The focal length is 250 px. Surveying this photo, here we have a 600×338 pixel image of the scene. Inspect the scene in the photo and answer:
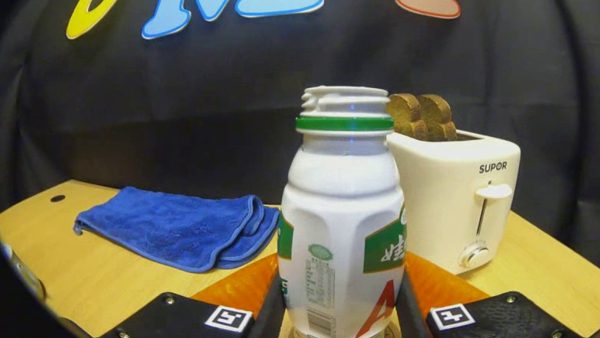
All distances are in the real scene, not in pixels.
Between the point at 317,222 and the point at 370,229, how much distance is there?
0.061ft

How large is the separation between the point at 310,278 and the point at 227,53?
0.39 m

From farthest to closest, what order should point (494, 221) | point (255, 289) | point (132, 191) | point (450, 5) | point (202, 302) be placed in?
point (132, 191), point (450, 5), point (494, 221), point (255, 289), point (202, 302)

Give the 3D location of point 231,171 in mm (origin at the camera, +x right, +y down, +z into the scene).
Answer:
(-122, 7, 422)

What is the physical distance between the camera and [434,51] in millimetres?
334

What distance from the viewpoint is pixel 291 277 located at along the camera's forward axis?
0.10 meters

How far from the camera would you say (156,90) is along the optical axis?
0.37 m

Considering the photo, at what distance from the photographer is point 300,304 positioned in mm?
102

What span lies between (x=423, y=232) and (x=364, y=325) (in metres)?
0.12

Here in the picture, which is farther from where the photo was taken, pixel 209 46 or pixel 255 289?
pixel 209 46

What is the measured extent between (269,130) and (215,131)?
0.10m

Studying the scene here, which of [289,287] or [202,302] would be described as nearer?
[202,302]

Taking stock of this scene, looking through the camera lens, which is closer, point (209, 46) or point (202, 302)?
point (202, 302)

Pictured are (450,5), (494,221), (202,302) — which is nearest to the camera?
(202,302)

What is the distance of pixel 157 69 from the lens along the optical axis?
35.8cm

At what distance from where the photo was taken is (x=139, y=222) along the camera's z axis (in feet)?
1.01

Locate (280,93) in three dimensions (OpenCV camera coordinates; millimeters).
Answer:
(-33, -133, 369)

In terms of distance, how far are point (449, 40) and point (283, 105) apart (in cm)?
33.3

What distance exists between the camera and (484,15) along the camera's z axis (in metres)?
0.29

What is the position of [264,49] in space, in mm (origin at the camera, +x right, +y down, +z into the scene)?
(-63, -212, 344)

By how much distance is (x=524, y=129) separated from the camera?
0.33m

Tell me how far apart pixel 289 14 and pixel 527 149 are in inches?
21.63

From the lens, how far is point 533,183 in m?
0.35
